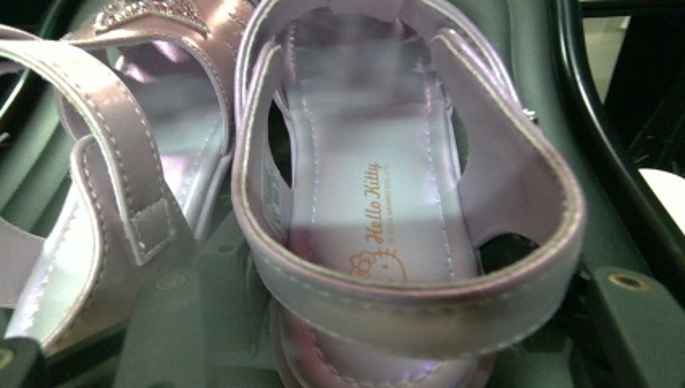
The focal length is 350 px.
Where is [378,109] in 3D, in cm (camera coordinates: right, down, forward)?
(1.5, -3.3, 13.6)

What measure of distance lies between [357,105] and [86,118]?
9.1 centimetres

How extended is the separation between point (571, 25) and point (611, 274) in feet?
0.434

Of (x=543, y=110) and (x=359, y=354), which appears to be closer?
(x=359, y=354)

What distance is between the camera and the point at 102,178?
72 millimetres

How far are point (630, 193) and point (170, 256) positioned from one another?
13.7 centimetres

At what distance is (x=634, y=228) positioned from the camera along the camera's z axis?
4.40 inches

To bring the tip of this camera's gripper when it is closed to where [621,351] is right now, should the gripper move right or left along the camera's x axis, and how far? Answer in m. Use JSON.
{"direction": "right", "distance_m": 0.034}

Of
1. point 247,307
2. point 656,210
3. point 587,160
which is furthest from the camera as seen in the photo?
point 587,160

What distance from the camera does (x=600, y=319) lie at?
0.201 ft

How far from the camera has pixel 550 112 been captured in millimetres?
141

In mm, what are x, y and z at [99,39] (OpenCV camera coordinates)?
(-78, -50, 112)

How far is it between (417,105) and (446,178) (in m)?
0.040

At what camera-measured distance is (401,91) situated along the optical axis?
0.142m

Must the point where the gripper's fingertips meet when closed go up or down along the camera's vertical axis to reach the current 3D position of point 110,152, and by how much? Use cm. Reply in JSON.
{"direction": "up", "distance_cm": 1.7}

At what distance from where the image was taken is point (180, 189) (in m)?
0.121

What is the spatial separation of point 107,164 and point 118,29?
0.071m

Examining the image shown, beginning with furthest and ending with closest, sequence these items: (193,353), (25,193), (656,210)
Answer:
(25,193), (656,210), (193,353)

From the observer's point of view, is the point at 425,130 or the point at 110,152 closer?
the point at 110,152

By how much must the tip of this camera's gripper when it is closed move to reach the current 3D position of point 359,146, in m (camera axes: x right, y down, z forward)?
(-0.003, -0.025, 0.011)

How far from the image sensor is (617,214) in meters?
0.117

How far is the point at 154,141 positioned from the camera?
0.082 metres

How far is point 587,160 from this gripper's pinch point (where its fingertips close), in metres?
0.085

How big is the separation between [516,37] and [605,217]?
0.308ft

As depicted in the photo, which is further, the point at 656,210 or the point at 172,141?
the point at 172,141

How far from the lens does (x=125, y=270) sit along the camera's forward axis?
62 millimetres

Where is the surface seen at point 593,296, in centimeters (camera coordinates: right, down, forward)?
(4.7, 1.9, 6.5)
